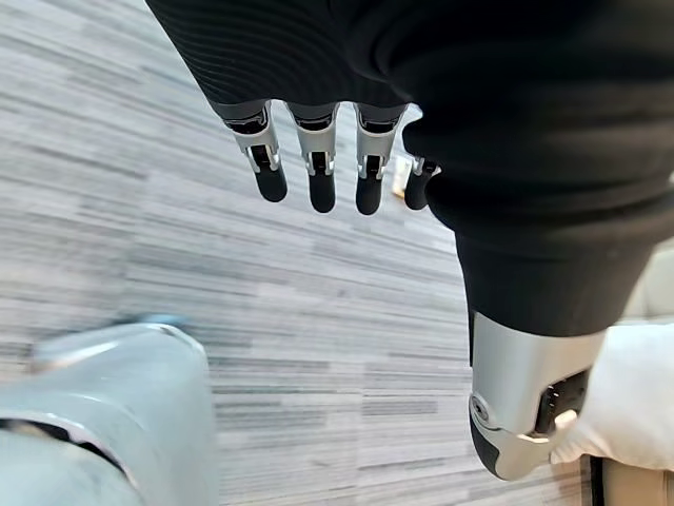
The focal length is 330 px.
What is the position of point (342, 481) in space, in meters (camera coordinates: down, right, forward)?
(0.410, -0.002, 0.648)

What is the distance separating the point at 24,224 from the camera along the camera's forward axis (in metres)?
0.48

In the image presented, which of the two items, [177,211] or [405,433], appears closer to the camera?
[177,211]

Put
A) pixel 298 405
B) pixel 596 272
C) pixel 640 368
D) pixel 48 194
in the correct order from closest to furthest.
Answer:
1. pixel 596 272
2. pixel 48 194
3. pixel 298 405
4. pixel 640 368

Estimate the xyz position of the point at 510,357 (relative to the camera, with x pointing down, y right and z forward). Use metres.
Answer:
(0.016, 0.032, 0.063)

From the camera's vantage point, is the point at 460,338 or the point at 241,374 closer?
the point at 241,374

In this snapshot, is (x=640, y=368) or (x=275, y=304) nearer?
(x=275, y=304)

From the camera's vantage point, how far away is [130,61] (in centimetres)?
57.4

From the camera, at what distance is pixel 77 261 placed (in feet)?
1.64

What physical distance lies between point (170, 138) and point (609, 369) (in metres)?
1.13

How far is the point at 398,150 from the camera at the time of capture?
0.82 metres

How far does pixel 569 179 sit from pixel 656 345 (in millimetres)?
1062

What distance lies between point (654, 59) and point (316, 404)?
2.205 ft

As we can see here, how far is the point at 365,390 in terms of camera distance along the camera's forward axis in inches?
27.42

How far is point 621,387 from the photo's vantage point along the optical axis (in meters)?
0.82

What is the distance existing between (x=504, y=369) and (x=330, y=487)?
693 millimetres

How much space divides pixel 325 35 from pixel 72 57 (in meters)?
0.72

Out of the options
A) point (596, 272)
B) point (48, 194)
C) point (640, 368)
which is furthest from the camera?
point (640, 368)

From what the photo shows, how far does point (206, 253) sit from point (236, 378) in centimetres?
22.7

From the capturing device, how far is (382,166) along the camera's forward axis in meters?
0.16

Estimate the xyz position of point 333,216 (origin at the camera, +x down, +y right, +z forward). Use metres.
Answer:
(-0.120, -0.023, 0.717)

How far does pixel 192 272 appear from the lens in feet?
1.86

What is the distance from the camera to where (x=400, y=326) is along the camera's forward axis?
75.9 cm
